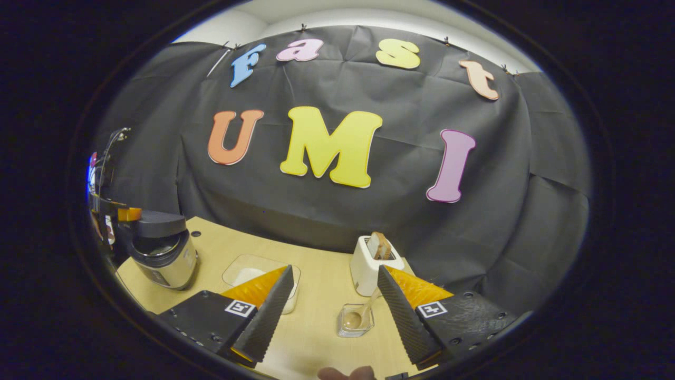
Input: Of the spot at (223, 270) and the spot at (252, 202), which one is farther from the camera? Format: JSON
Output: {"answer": "spot at (252, 202)"}
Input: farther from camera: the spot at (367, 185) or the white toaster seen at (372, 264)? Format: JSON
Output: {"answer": "spot at (367, 185)"}
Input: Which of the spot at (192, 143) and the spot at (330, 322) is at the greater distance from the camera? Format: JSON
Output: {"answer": "spot at (192, 143)"}
